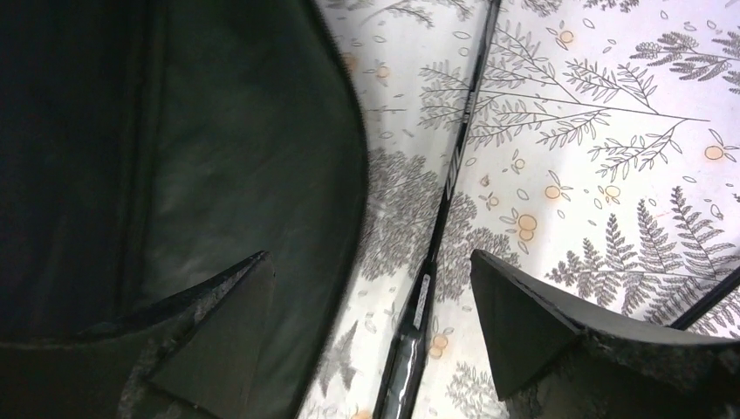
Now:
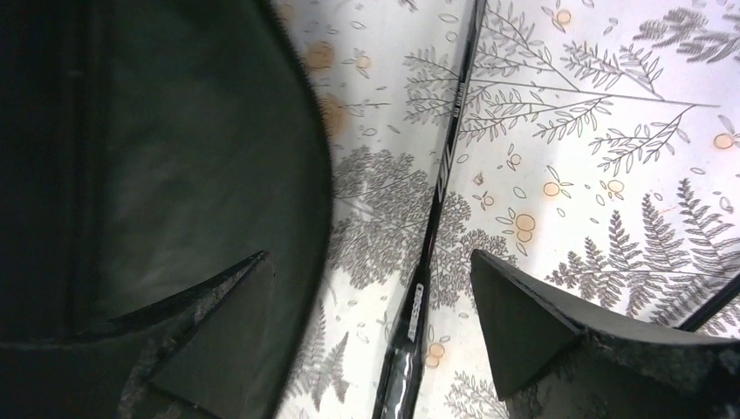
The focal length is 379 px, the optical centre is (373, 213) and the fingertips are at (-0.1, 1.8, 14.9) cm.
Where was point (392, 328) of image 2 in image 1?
[398, 318]
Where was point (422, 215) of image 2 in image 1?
[431, 213]
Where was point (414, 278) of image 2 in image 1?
[421, 272]
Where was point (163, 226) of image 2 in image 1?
[206, 216]
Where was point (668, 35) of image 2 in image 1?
[662, 55]
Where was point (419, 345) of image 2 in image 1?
[423, 333]
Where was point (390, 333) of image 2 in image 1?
[397, 323]
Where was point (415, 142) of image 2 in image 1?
[428, 145]
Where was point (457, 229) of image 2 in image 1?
[464, 226]
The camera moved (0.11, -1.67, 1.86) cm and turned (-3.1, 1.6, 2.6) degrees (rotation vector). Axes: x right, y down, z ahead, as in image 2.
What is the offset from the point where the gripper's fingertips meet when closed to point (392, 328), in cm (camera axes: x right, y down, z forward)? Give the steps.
Match in image 1: (398, 318)
Lens distortion: small
Corrected for the turn = (398, 318) rotated by (3.1, -1.6, -2.6) degrees = (391, 295)
Shift in y = 295 - 328 = -33 px
Pixels from centre = 295 - 213 = 82 px
Depth = (focal length * move down - pixels from centre * move ahead) / shift = (379 * (-1.67) - 82 * 1.86) / (-33) = (-632.93 - 152.52) / (-33) = -785.45 / (-33) = 23.8 cm
Right of the camera = (x - centre x) * depth / focal length = (392 - 373) * 23.8 / 379 = 1.2 cm
Down from the camera = (y - centre y) * depth / focal length = (328 - 213) * 23.8 / 379 = 7.2 cm
From the fingertips = (right, down, depth) - fingertips = (1.2, 7.2, 23.8) - (-0.1, 1.8, 14.9) = (1.3, 5.4, 8.9) cm
Between the fingers? no
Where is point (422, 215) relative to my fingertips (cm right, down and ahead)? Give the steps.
Match in image 1: (431, 213)
Lens distortion: small
Corrected for the turn = (431, 213) rotated by (3.1, -1.6, -2.6) degrees = (420, 190)
Shift in y = 190 - 215 = -25 px
Pixels from centre = 190 - 213 = -23 px
Depth = (focal length * move down - pixels from centre * move ahead) / shift = (379 * (-1.67) - (-23) * 1.86) / (-25) = (-632.93 - (-42.78)) / (-25) = -590.15 / (-25) = 23.6 cm
Right of the camera = (x - centre x) * depth / focal length = (422 - 373) * 23.6 / 379 = 3.1 cm
Down from the camera = (y - centre y) * depth / focal length = (215 - 213) * 23.6 / 379 = 0.1 cm
From the fingertips = (right, down, depth) - fingertips = (3.1, 0.1, 23.6) - (-0.1, 1.8, 14.9) = (3.2, -1.7, 8.7) cm
Between the fingers? no
